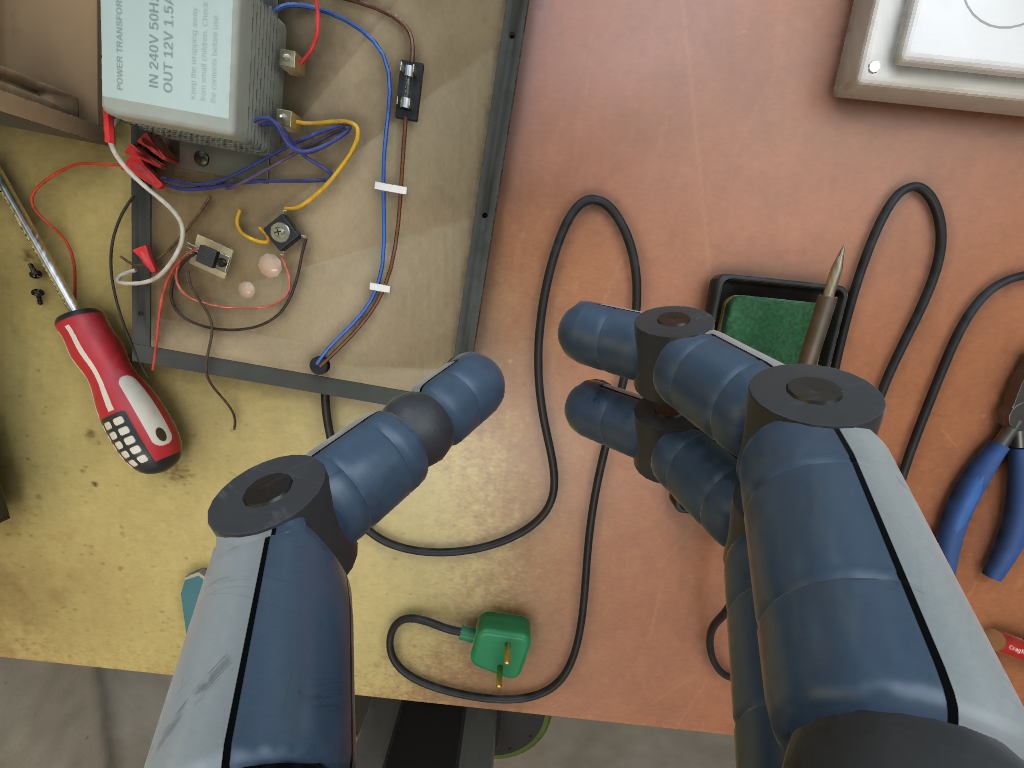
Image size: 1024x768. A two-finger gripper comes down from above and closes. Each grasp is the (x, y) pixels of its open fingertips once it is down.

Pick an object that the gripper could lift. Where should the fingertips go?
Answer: [[379, 89], [437, 98]]

